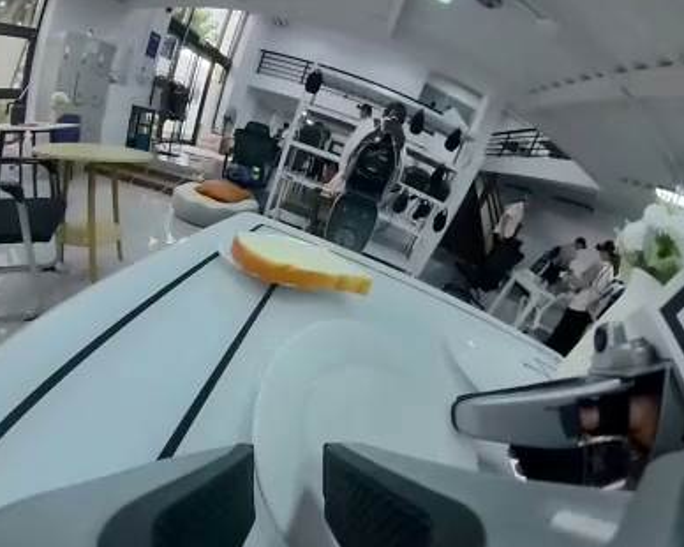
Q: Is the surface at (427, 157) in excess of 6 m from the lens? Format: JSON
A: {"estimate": false}
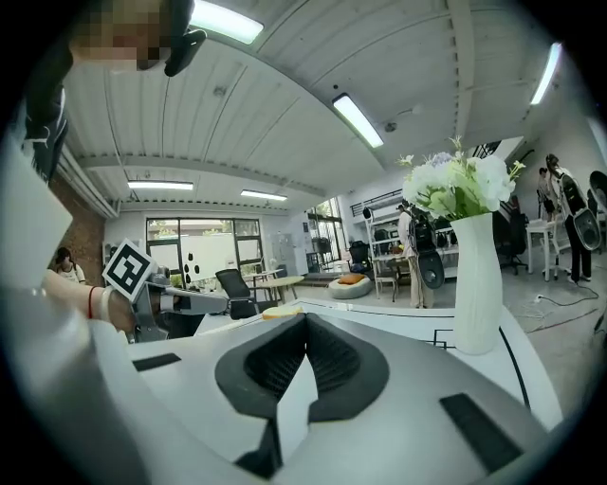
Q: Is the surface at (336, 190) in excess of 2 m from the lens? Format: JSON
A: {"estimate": true}
